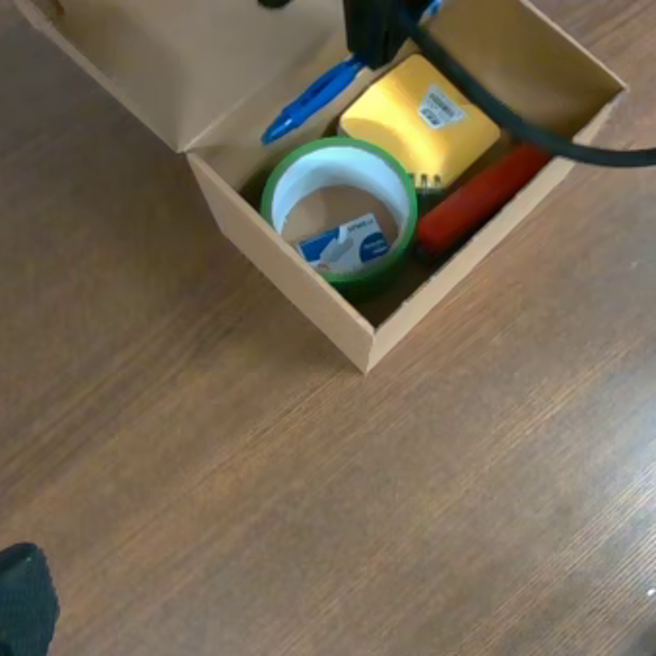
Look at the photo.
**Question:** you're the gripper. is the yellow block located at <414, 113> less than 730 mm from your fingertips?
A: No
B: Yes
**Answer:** B: Yes

